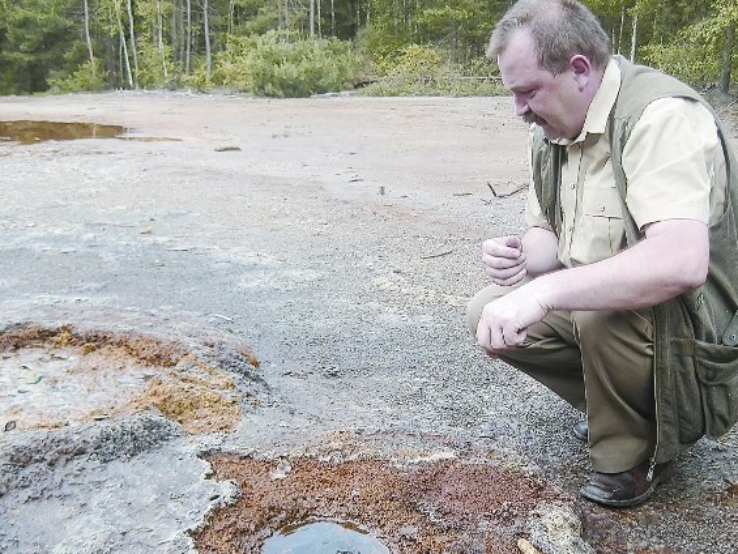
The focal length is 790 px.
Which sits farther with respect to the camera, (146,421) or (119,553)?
(146,421)

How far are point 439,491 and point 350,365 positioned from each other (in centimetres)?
127

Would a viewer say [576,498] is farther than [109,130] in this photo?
No

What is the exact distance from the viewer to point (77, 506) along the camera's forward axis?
2068 mm

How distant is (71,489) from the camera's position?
2149 millimetres

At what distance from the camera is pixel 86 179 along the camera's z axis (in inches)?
310

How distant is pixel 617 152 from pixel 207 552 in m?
1.46

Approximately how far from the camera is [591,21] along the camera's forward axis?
2.19 m

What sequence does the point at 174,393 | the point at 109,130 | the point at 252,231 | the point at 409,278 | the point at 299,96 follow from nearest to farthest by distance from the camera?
1. the point at 174,393
2. the point at 409,278
3. the point at 252,231
4. the point at 109,130
5. the point at 299,96

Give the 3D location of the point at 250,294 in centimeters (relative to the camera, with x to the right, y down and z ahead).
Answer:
(-65, 10, 435)

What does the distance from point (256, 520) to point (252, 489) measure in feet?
0.53

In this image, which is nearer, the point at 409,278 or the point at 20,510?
the point at 20,510

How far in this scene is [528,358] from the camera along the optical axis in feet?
8.27

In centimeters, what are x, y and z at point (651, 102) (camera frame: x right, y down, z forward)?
(74, -45, 206)

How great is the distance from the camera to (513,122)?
14.2m

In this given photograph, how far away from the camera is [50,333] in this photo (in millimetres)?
3285

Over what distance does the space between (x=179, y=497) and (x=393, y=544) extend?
0.59m

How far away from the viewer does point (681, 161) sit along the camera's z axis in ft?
6.47

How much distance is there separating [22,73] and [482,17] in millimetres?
23501

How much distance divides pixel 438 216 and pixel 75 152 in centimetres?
558

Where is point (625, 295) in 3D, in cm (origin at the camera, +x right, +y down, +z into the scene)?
(64, 5, 197)

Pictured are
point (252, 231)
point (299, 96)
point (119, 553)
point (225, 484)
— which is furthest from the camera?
point (299, 96)

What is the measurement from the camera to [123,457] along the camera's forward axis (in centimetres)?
231
